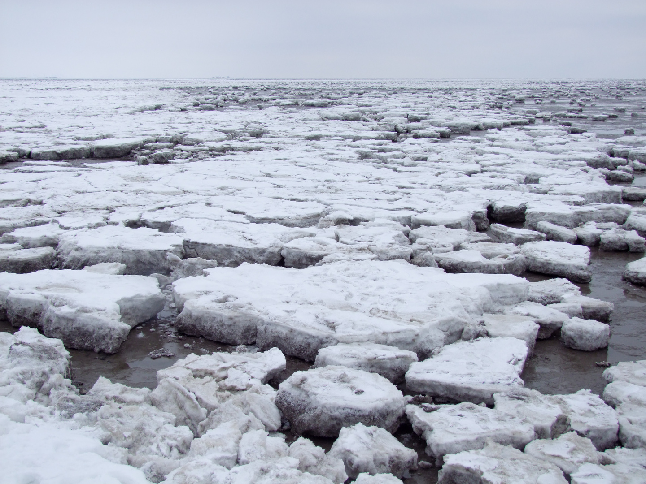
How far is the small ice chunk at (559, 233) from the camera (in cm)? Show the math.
Edges: (536, 227), (577, 239)
True span ≈ 33.6 cm
Span in pixels = √((577 - 536)² + (239 - 227)²) = 43 px
Focal length ≈ 480 px
Distance from the camera = focal length × true span / span in pixels = 480 × 33.6 / 43 = 375.1 cm
